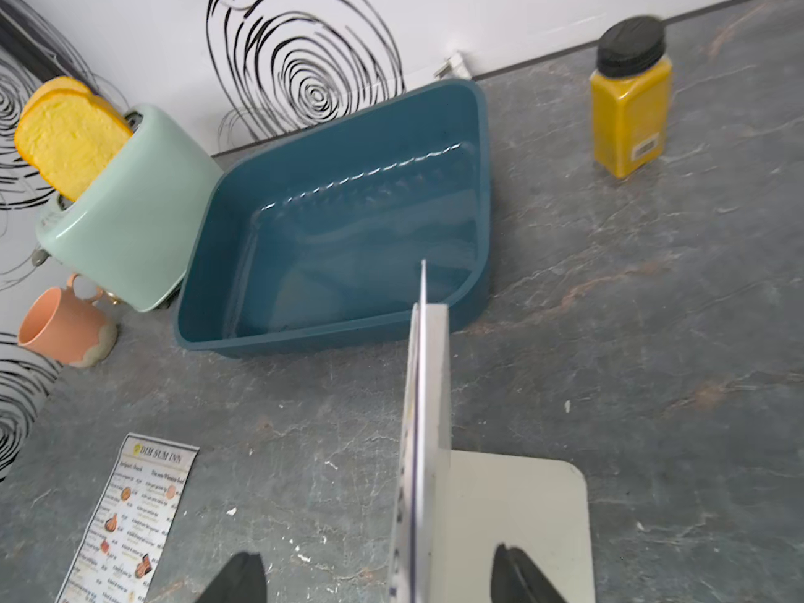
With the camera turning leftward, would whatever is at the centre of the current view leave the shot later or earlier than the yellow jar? later
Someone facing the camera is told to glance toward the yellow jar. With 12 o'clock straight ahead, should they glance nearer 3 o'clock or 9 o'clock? 9 o'clock
